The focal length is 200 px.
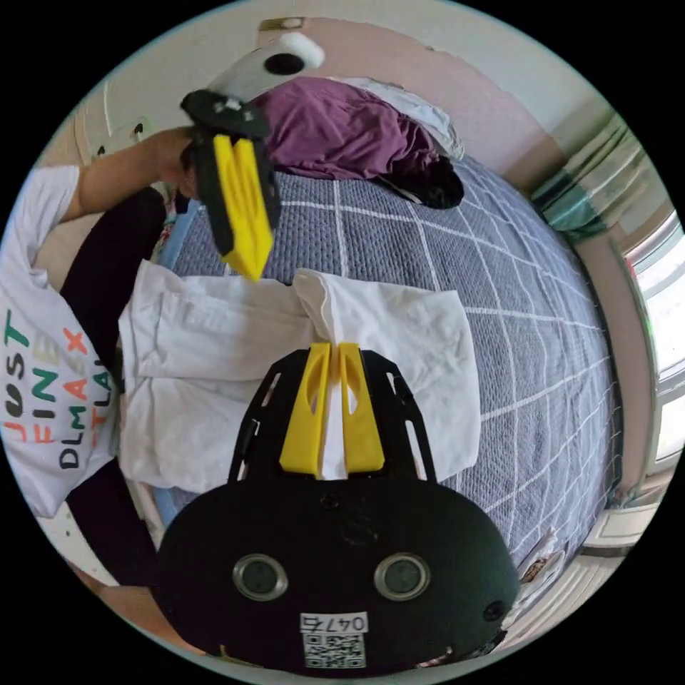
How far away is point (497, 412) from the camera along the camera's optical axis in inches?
10.59

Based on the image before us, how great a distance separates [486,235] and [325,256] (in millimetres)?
435

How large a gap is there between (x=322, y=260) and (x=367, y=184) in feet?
0.81

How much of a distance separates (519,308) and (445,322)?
279mm

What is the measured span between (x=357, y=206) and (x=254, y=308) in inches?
10.12

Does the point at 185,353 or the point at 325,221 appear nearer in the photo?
the point at 185,353

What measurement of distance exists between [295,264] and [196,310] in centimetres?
13.7

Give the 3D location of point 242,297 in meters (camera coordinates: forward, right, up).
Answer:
(0.212, -0.118, 0.058)

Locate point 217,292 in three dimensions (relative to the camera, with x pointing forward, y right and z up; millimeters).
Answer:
(204, -149, 64)

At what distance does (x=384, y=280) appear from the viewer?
0.903ft

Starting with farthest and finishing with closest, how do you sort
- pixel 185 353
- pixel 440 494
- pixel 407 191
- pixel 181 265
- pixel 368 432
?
pixel 407 191
pixel 181 265
pixel 185 353
pixel 368 432
pixel 440 494

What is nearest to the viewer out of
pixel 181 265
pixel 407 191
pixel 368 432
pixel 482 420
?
pixel 368 432

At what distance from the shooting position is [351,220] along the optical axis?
0.29m

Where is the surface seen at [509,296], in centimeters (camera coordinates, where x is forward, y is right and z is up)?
(34.1, 36.3, 11.1)

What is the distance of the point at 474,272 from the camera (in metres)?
0.33

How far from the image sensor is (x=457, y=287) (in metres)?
0.31

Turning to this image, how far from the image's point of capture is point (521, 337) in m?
0.32

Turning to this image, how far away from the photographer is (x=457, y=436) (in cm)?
21.6

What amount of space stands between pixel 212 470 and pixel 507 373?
46.5cm

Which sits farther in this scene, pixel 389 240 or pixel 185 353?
pixel 389 240

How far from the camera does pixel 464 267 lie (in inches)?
12.80

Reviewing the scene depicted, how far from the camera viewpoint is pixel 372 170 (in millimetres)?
313

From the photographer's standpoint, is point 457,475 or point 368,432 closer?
point 368,432
